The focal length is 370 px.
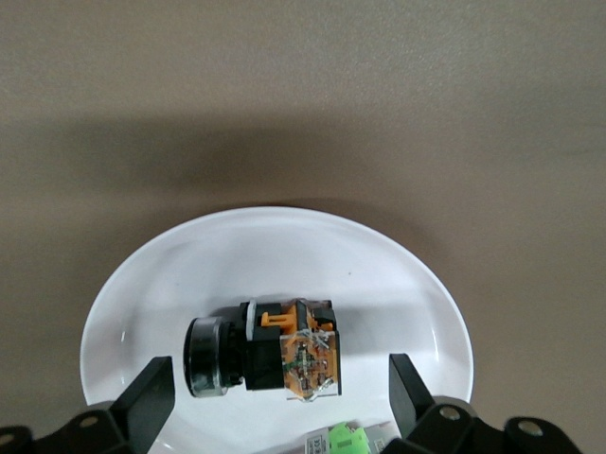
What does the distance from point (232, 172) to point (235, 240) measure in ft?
0.099

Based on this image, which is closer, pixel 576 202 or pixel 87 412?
pixel 87 412

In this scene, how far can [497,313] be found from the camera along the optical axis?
0.595 ft

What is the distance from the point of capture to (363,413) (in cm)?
19.8

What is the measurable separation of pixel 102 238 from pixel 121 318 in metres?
0.039

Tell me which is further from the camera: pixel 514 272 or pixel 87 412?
pixel 514 272

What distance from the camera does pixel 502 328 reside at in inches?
7.24

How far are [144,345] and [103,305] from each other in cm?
3.3

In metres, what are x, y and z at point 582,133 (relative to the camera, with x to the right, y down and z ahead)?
(0.117, -0.040, 0.153)

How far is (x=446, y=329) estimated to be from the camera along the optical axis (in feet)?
0.563

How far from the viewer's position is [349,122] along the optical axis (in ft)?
0.498

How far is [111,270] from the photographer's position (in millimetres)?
174

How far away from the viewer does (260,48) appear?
5.62 inches

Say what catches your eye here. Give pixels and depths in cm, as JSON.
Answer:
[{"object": "orange switch", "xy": [275, 348], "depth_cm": 15.2}]

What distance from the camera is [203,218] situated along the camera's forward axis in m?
0.145

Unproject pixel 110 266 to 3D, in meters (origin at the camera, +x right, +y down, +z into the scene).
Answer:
(-0.093, 0.018, 0.173)

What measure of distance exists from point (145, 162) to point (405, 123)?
11.2cm

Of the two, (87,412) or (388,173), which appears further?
(388,173)
